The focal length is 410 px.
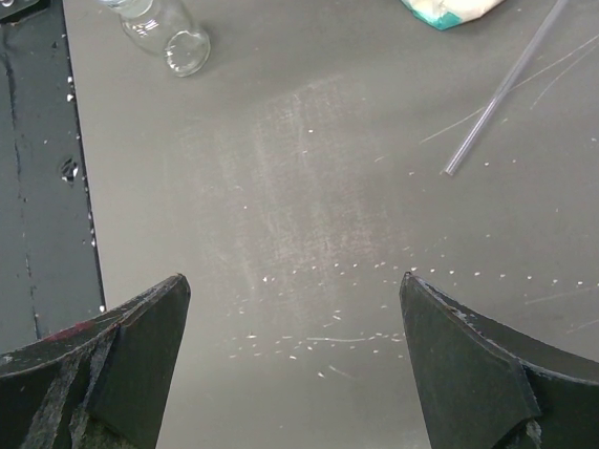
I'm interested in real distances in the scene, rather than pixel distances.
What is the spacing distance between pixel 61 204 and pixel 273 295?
0.200 m

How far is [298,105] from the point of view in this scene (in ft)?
1.002

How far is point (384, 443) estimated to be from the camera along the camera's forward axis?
0.844 ft

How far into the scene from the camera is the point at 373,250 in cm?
27.7

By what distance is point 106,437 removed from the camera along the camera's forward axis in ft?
0.285

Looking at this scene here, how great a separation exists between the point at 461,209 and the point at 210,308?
188 millimetres

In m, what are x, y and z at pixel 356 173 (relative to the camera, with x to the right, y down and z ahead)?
(0.040, -0.035, 0.287)

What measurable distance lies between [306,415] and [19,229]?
28.3 cm

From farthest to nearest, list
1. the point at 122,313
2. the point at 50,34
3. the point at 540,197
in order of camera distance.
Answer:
the point at 50,34 → the point at 540,197 → the point at 122,313

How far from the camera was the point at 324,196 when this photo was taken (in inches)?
11.44

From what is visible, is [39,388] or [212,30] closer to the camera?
[39,388]

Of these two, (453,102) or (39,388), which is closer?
(39,388)

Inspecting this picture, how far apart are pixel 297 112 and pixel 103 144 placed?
16.8cm

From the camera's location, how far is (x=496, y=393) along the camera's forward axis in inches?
3.05

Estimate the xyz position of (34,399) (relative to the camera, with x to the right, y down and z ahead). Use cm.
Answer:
(-4.1, 2.7, 6.3)

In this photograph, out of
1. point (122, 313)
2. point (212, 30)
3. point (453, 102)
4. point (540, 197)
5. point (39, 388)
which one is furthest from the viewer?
point (212, 30)

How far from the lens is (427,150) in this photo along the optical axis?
0.277 m

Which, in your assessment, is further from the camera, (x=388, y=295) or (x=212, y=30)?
(x=212, y=30)

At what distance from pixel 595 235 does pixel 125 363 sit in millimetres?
268

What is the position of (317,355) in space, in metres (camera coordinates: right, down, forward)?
(0.012, 0.088, 0.276)

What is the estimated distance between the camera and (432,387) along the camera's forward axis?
114 millimetres

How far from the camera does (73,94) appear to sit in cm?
35.9

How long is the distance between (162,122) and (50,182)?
0.111 meters
